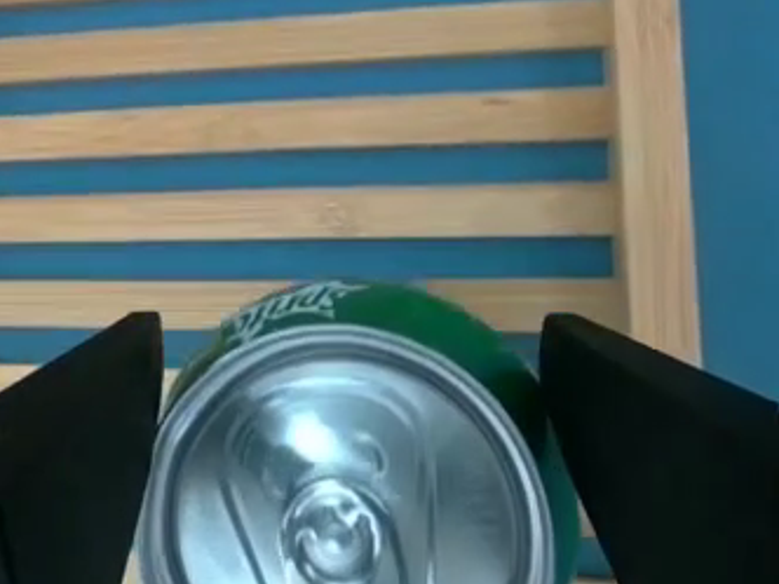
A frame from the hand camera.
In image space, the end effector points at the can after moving down.
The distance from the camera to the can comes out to 4.4 in.
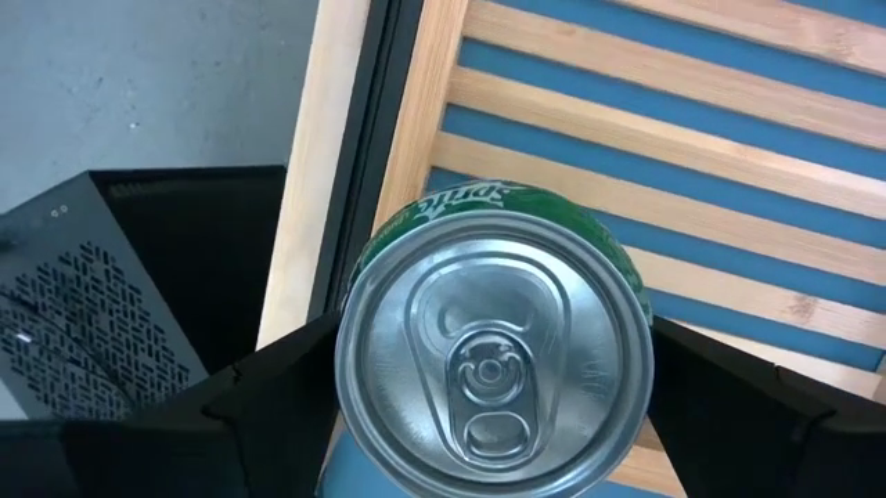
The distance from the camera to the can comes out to 3.0 in.
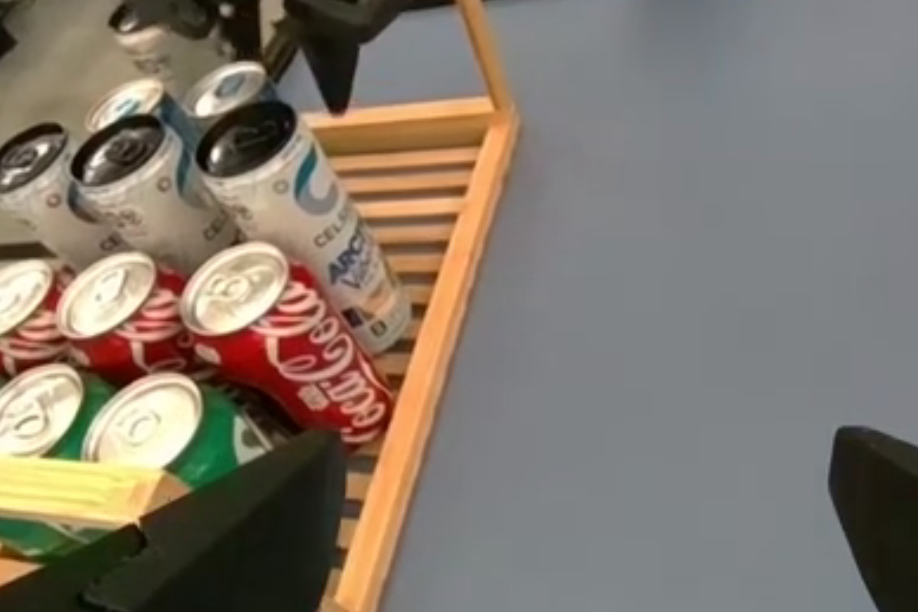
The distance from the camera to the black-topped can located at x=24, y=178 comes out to 15.1 in.
